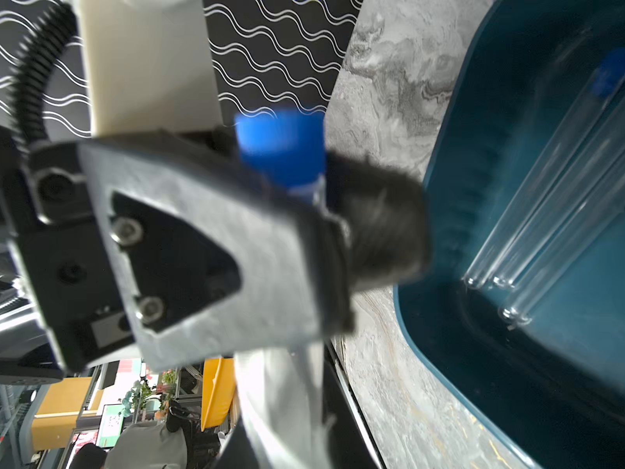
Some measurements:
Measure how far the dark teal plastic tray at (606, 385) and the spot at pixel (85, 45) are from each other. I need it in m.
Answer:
0.284
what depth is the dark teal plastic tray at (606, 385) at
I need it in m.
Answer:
0.154
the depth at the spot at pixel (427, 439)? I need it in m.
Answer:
0.245
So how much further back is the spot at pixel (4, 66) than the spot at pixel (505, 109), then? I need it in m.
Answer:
0.173
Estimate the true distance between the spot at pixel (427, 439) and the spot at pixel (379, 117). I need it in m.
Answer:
0.351
